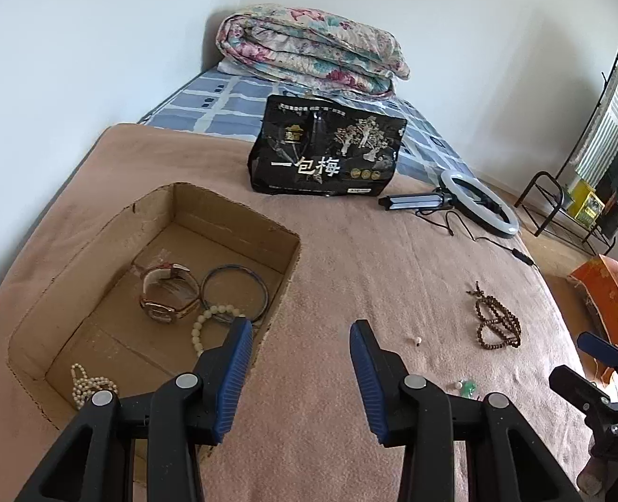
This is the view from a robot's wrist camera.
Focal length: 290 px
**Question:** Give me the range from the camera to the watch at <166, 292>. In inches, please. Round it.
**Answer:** 10 inches.

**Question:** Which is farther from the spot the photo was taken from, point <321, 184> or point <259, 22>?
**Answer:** Point <259, 22>.

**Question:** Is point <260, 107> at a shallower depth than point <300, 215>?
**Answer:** No.

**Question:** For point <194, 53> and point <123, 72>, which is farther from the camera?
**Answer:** Point <194, 53>.

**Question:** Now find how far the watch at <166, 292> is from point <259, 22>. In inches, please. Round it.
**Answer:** 38 inches.

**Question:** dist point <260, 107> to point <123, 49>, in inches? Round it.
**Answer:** 16 inches.

